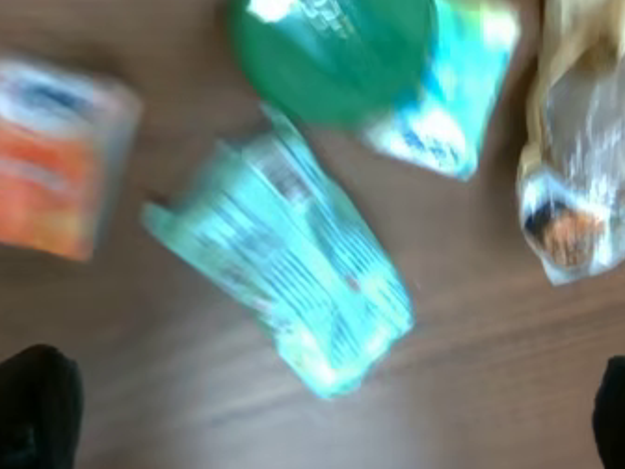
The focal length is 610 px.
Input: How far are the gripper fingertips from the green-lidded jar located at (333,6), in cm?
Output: 12.6 centimeters
